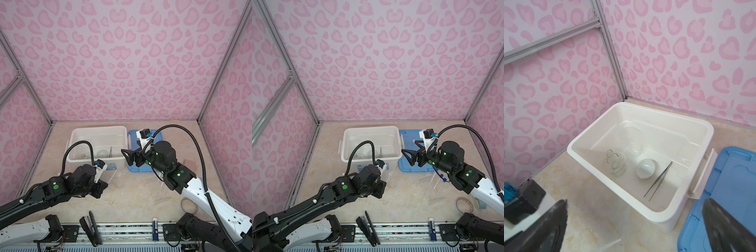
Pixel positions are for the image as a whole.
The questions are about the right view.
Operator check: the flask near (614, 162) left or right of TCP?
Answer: left
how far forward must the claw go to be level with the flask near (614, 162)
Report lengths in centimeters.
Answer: about 31 cm
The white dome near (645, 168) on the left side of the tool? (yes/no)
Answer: no
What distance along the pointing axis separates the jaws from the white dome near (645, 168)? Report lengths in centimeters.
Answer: about 29 cm
